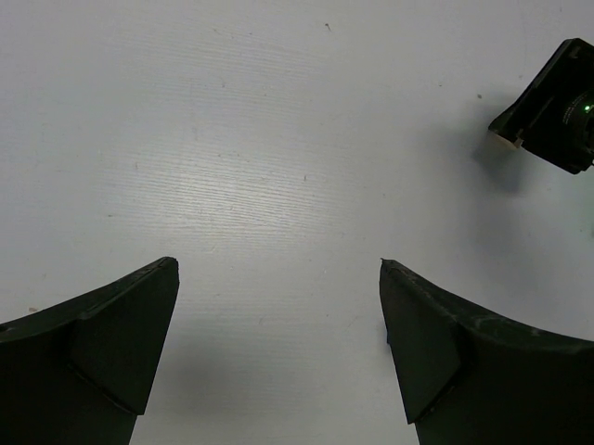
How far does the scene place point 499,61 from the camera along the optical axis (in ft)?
1.510

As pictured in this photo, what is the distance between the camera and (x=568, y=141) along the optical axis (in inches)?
12.96

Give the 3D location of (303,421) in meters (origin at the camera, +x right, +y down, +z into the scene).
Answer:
(0.014, 0.192, 0.355)

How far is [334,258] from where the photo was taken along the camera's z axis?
1.247 ft

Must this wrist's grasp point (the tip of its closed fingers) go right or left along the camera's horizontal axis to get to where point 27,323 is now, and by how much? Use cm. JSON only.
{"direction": "left", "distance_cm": 5.4}

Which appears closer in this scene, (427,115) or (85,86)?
(85,86)

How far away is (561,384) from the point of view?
0.051 m

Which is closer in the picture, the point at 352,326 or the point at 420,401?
the point at 420,401

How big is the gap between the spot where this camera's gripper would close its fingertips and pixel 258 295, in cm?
21.6

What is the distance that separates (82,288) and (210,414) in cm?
16.4

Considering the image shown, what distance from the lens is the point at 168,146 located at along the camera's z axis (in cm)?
35.2

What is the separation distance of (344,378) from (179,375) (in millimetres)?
162

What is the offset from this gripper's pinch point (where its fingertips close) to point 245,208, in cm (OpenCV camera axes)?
(-3.9, -3.5, 21.4)

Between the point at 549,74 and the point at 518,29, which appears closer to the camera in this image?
the point at 549,74

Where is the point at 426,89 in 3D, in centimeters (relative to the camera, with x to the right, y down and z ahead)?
(16.2, -16.2, 43.0)

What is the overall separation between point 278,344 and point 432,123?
304 millimetres

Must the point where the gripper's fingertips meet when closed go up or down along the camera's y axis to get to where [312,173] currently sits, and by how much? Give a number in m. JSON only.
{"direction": "up", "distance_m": 0.072}

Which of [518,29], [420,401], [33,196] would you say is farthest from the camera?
[518,29]

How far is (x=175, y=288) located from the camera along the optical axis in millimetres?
146

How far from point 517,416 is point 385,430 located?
36.3cm

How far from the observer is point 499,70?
0.459m

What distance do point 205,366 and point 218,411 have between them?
0.043 metres

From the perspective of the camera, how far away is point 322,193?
38.5 centimetres

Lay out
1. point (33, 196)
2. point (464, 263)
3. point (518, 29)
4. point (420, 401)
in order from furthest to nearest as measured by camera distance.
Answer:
point (518, 29) > point (464, 263) > point (33, 196) > point (420, 401)

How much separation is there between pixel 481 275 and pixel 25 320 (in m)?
0.441

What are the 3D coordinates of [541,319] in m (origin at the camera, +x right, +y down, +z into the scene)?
(0.302, 0.112, 0.433)

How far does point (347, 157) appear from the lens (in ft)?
1.299
